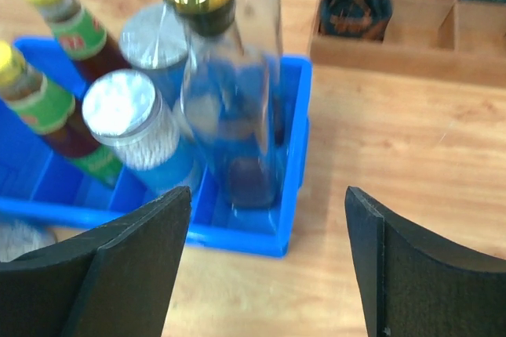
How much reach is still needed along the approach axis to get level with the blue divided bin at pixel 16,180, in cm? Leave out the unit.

14.1

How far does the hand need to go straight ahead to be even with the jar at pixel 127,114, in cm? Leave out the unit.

9.9

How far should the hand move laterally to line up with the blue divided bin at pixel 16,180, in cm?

30.0 to the left

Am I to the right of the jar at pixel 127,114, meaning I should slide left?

Yes

